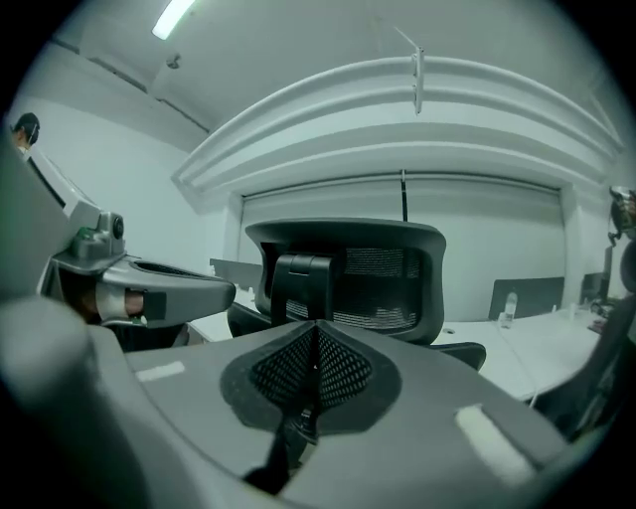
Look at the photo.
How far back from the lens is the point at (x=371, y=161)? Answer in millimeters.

967 millimeters

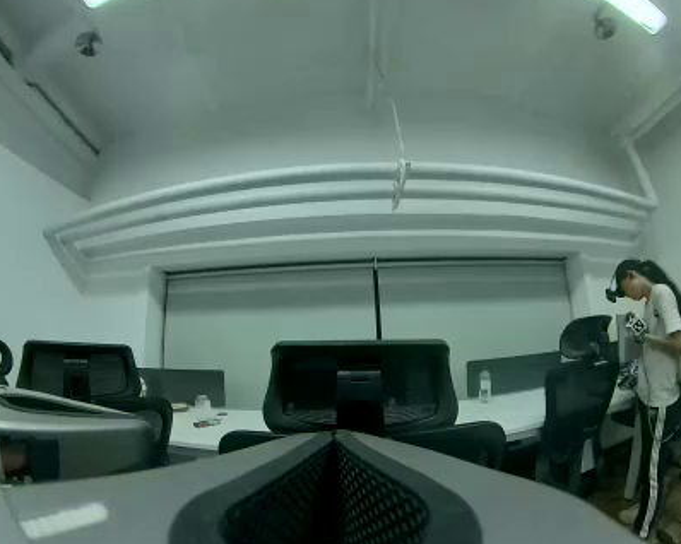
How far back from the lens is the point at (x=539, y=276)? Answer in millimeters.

1844 millimeters

